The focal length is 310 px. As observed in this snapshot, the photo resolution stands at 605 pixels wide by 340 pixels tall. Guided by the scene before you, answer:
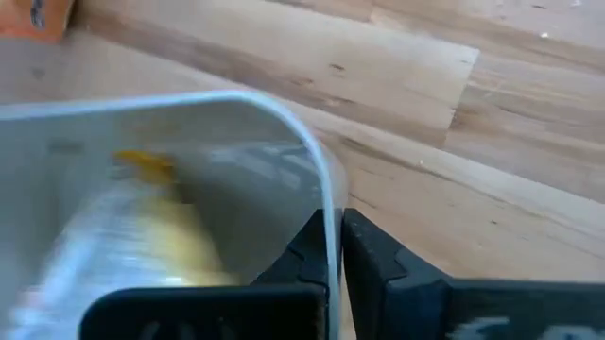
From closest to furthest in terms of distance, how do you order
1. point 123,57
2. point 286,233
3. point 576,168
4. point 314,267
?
point 314,267, point 576,168, point 286,233, point 123,57

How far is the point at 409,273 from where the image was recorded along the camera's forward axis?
6.2 centimetres

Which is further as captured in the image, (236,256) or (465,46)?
(236,256)

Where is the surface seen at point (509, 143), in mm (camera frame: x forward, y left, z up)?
(124, -82, 11)

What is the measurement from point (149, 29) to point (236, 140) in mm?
100

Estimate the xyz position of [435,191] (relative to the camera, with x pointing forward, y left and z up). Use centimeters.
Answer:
(13.4, -5.6, -0.9)

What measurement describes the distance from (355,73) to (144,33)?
0.135 metres

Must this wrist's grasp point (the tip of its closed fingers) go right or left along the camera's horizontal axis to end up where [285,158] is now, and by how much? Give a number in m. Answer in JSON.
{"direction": "left", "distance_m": 0.021}

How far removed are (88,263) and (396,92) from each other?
15.0cm

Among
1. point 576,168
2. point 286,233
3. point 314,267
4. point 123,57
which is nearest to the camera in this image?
point 314,267

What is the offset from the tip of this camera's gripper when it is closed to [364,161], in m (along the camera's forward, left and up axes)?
(0.035, -0.016, 0.022)

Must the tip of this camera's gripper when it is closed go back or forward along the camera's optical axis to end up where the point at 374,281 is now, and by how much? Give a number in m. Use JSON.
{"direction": "back", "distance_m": 0.045}

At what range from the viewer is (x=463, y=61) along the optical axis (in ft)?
0.421

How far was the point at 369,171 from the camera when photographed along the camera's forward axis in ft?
0.472

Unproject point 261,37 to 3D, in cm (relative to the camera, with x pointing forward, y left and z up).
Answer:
(15.9, 2.5, 6.9)

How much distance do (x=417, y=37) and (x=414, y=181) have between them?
64 millimetres

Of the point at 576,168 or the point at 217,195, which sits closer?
the point at 576,168

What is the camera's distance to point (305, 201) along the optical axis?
149 mm

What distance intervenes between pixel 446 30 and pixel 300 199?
0.100 meters

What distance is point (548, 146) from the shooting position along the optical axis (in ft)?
0.392

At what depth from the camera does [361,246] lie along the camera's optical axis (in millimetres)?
76

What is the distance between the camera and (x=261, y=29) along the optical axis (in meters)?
0.159

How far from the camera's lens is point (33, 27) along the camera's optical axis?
0.183 m

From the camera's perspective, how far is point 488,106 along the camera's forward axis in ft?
0.413

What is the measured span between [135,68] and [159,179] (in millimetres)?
98

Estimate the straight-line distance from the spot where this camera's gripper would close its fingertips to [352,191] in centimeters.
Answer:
4.0
